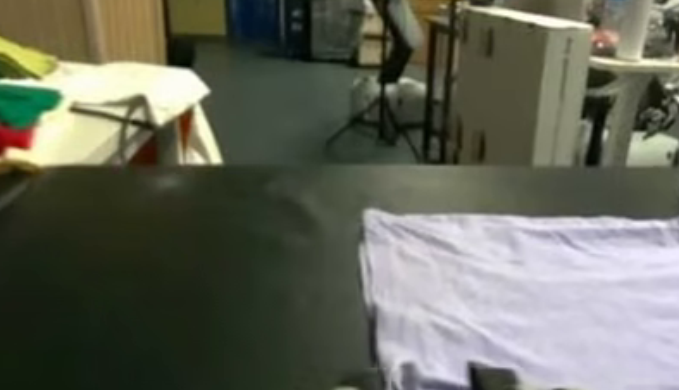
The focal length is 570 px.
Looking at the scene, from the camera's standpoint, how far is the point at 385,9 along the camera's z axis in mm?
3400

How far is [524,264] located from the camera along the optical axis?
394mm

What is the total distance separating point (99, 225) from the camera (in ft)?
1.510

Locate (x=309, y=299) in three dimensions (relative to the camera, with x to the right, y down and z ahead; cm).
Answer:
(-1.8, 6.6, 35.9)

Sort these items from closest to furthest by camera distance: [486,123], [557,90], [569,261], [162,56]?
[569,261] → [557,90] → [486,123] → [162,56]

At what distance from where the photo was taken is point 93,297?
36.4 centimetres

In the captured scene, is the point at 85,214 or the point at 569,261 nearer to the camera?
the point at 569,261

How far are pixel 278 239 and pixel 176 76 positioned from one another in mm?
706

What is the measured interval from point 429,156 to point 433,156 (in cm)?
2.0

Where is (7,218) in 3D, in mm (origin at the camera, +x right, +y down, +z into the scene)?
(-258, 20, 474)

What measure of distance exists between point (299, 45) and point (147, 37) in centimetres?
437.0

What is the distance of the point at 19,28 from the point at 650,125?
2245mm

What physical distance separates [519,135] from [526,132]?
39 millimetres

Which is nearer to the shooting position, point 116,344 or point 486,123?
point 116,344

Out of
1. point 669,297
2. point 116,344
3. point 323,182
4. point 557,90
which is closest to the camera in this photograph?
point 116,344

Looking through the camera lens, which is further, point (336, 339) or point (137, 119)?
point (137, 119)

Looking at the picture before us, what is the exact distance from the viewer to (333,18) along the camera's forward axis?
605.1 cm

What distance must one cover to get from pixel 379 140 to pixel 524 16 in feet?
6.850

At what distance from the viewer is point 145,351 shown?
0.313 m

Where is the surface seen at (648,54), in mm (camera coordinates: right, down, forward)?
(808, -368, 1424)

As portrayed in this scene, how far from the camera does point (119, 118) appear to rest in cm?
75.9

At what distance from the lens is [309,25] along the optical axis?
631.7 centimetres

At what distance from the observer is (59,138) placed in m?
0.670
